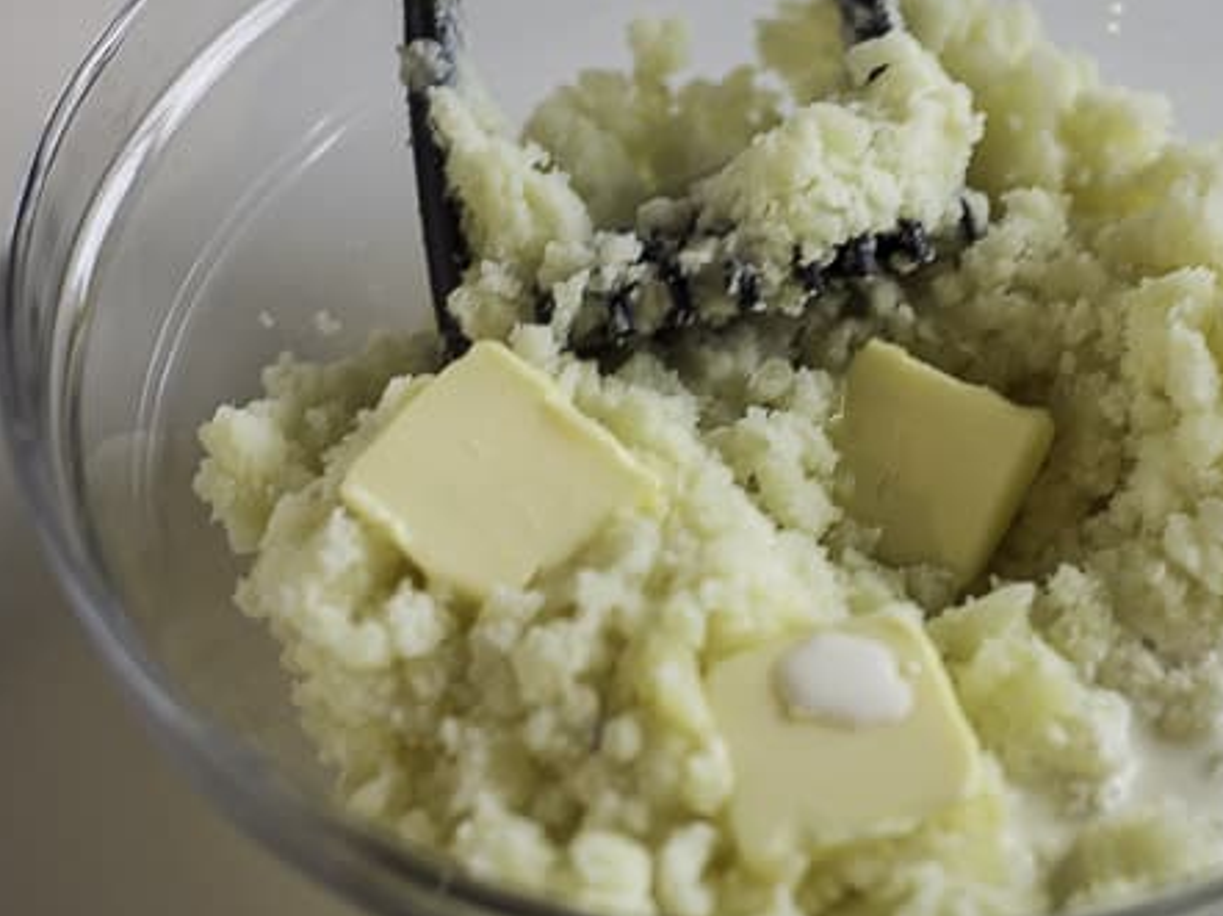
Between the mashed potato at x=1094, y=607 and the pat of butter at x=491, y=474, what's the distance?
Roughly 9.4 cm
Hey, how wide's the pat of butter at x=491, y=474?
Roughly 3.6 cm
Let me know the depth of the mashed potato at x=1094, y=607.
Roughly 47.2 cm
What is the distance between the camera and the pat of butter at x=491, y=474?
Roughly 46.0 cm
